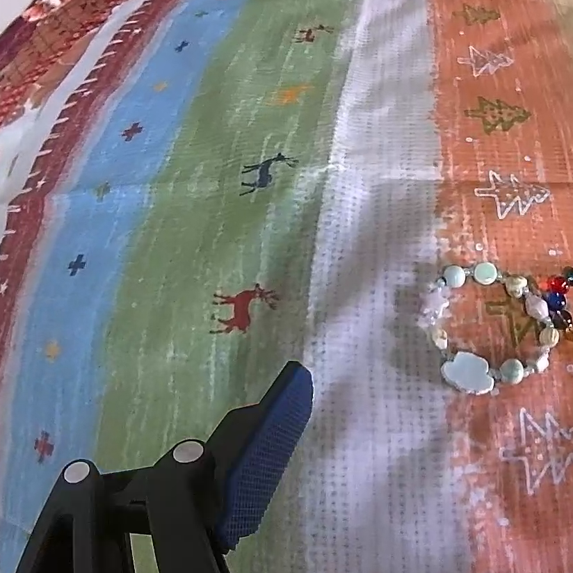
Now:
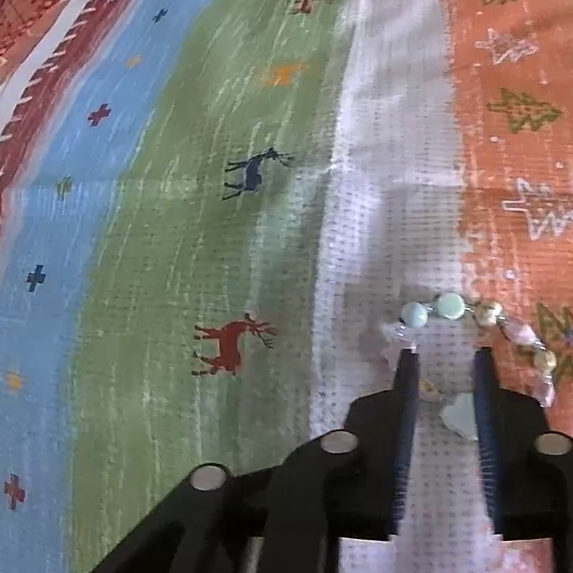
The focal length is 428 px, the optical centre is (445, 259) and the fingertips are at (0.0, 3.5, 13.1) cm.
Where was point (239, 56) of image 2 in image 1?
[253, 80]
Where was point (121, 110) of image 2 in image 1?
[151, 127]
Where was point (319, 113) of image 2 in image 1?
[320, 125]
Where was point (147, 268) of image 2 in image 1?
[176, 251]
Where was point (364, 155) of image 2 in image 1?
[357, 157]
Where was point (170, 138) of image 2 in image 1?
[195, 148]
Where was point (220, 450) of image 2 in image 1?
[229, 397]
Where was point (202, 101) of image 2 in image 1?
[221, 118]
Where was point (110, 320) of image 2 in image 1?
[143, 294]
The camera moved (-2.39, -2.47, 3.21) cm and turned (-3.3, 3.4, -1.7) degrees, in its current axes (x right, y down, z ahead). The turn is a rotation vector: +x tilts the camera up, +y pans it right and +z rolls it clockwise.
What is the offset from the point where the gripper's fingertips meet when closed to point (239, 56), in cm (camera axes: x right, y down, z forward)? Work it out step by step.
In image 1: (253, 80)
Lens distortion: too large to triangulate
Estimated depth ≈ 22.8 cm
Right of the camera ≈ -13.2 cm
Down from the camera ≈ -13.0 cm
From the fingertips = (right, down, depth) - fingertips = (-13.2, -13.0, 22.8) - (0.0, 3.5, 13.1) = (-13.2, -16.5, 9.7) cm
Between the fingers? no
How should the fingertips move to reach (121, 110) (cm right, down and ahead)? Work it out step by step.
In image 1: (151, 127)
Lens distortion: too large to triangulate
Estimated depth ≈ 20.0 cm
Right of the camera ≈ -20.5 cm
Down from the camera ≈ -9.4 cm
From the fingertips = (right, down, depth) - fingertips = (-20.5, -9.4, 20.0) - (0.0, 3.5, 13.1) = (-20.5, -12.9, 6.9) cm
Between the fingers? no
